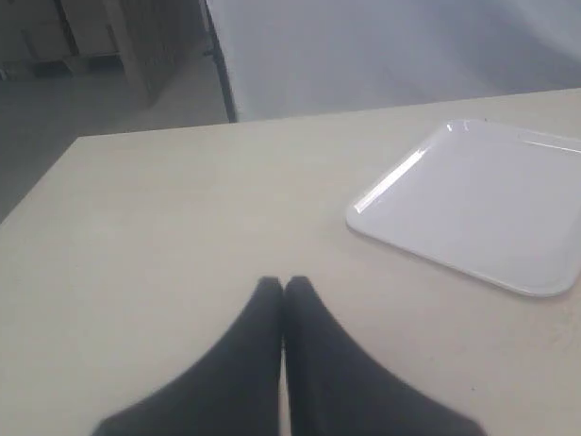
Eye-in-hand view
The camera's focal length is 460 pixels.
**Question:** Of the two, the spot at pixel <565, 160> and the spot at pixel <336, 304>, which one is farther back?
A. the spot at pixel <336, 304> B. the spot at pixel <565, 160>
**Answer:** B

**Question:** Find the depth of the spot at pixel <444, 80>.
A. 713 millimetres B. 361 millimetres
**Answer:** A

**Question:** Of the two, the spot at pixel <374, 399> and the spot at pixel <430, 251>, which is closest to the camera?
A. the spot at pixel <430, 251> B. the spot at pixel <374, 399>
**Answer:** B

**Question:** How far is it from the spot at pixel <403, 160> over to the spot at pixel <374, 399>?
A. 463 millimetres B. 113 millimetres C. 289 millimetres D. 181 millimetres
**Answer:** A

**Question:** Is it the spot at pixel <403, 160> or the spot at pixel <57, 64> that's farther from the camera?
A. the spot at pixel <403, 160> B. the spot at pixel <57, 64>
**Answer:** B

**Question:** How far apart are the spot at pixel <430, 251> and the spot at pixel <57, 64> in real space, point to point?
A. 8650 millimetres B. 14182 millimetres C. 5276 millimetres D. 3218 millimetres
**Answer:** D

